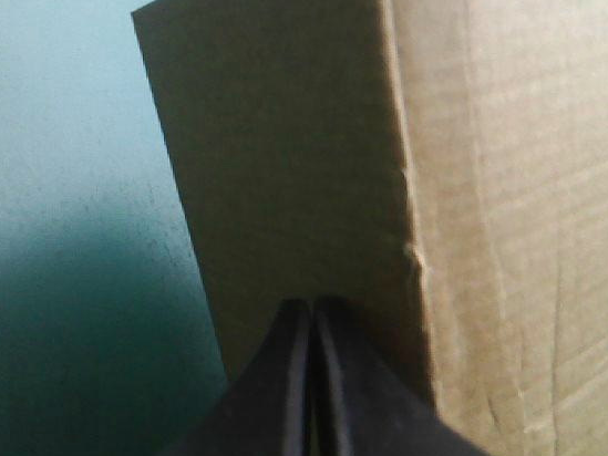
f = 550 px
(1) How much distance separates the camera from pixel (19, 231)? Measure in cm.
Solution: 28.2
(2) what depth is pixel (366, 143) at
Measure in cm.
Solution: 10.1
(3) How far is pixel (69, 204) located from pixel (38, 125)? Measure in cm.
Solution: 4.9
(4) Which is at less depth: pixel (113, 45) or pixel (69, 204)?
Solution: pixel (69, 204)
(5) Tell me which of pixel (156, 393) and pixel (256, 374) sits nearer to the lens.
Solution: pixel (256, 374)
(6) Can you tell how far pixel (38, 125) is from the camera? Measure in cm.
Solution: 31.0
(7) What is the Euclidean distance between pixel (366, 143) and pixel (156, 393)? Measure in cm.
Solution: 25.2
